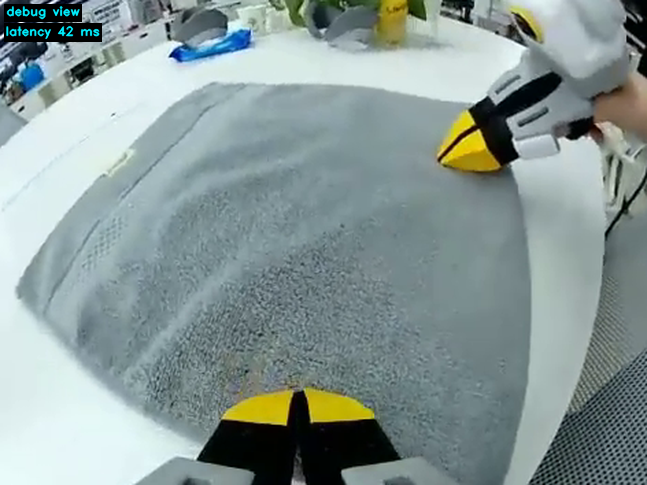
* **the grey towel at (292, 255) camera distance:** 16.0 cm.
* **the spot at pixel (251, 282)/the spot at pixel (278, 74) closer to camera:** The spot at pixel (251, 282).
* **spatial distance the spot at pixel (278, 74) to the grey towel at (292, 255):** 31.0 cm.
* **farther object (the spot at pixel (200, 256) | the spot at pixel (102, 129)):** The spot at pixel (102, 129).
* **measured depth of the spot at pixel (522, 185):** 21.1 cm.
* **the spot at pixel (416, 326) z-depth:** 13.5 cm.
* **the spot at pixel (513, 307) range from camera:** 14.1 cm.
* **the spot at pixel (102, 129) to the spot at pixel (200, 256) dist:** 33.1 cm.
